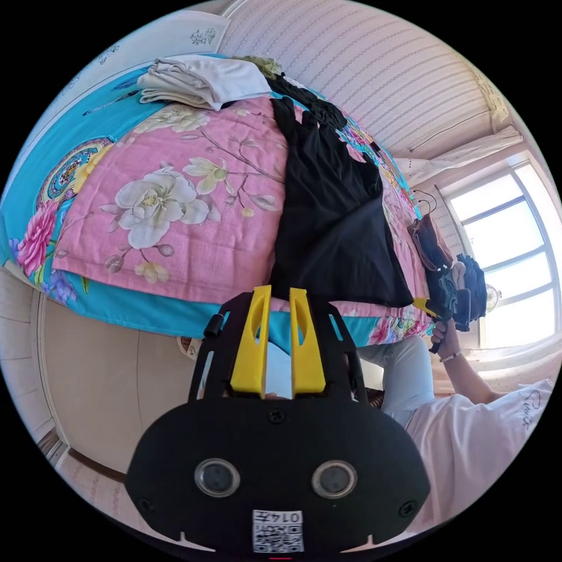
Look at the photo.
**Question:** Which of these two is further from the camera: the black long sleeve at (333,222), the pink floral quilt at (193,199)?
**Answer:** the black long sleeve

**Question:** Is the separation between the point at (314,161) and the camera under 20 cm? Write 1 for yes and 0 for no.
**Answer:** 0

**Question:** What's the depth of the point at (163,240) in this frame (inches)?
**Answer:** roughly 7.0 in

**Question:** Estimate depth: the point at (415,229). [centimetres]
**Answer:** roughly 76.2 cm

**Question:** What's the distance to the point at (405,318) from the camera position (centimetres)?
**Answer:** roughly 53.5 cm

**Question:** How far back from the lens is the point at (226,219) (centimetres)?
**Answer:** roughly 22.9 cm

